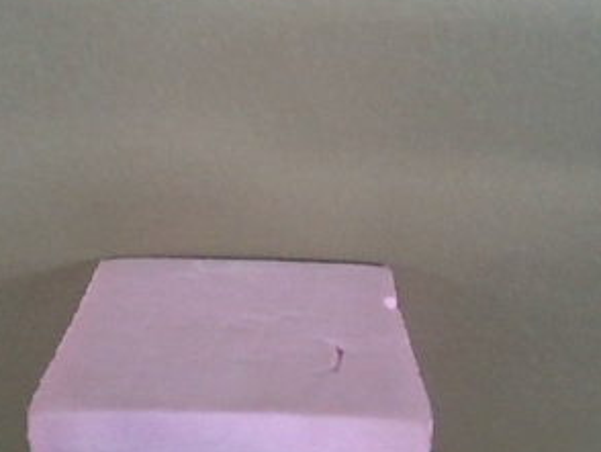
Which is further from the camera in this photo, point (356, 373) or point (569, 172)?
point (569, 172)

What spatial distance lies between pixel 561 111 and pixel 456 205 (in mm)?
29

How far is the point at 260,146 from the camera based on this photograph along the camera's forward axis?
165mm

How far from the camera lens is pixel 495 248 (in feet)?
0.572

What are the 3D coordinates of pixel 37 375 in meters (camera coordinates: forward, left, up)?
(0.183, 0.061, -0.034)

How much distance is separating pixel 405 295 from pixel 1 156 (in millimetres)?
92

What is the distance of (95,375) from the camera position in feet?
0.434

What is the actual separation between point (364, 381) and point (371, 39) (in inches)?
2.65

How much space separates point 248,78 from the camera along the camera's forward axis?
160 millimetres

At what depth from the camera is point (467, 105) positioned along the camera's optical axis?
163 millimetres

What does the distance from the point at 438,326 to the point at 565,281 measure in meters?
0.030

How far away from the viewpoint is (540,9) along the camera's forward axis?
0.156 m

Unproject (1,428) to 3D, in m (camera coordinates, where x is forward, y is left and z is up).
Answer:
(0.188, 0.071, -0.048)

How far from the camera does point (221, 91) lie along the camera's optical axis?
161 millimetres

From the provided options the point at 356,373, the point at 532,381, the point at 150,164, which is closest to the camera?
the point at 356,373

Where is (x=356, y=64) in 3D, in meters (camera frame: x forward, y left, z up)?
(0.159, -0.011, 0.033)

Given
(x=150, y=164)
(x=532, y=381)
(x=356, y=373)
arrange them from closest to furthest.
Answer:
1. (x=356, y=373)
2. (x=150, y=164)
3. (x=532, y=381)

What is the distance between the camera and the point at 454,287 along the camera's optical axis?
0.581 feet

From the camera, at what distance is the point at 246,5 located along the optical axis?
155mm

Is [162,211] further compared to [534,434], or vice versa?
[534,434]

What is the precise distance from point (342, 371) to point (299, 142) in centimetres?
5.1
